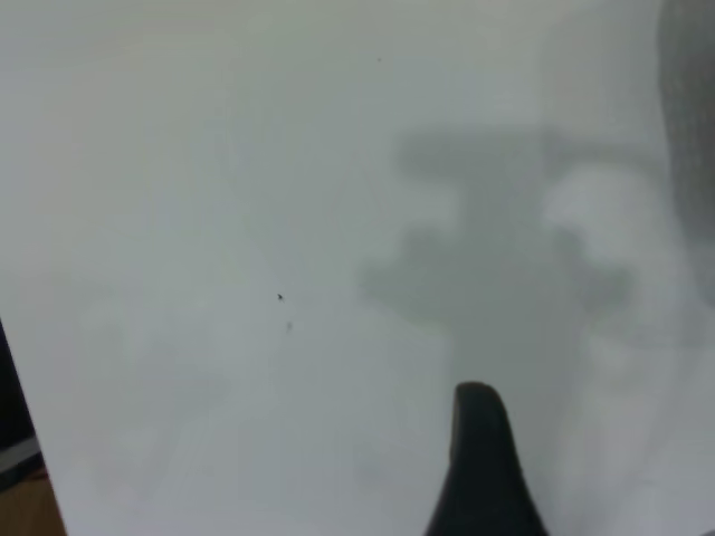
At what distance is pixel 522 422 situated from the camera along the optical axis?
0.438m

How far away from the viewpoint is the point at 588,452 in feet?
1.417

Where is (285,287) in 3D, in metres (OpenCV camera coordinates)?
(-0.054, 0.008, 0.460)

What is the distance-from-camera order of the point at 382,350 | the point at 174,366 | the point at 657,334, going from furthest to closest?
the point at 174,366, the point at 382,350, the point at 657,334

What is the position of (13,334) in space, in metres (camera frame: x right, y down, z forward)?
(-0.259, 0.043, 0.510)

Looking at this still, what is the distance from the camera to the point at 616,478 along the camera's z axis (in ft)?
1.413

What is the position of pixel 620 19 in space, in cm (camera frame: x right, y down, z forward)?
(14.4, -14.6, 39.1)

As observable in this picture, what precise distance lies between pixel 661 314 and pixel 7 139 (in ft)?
1.483

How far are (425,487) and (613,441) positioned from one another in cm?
37.3

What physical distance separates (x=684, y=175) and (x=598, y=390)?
13.7 centimetres

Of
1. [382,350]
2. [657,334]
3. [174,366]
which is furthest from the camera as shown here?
[174,366]

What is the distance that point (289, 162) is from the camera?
0.446 metres

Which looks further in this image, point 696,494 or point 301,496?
point 301,496

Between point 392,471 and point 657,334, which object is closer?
point 657,334

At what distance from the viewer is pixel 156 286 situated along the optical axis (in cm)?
48.0

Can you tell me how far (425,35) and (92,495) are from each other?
0.403 metres

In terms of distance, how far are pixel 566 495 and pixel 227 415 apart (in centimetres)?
23.3

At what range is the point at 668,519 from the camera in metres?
0.427

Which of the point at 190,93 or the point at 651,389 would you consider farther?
the point at 190,93

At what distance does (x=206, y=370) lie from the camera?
0.481m

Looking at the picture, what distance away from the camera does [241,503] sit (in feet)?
1.603

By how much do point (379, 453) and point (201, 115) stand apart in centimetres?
25.5

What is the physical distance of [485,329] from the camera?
0.435 metres
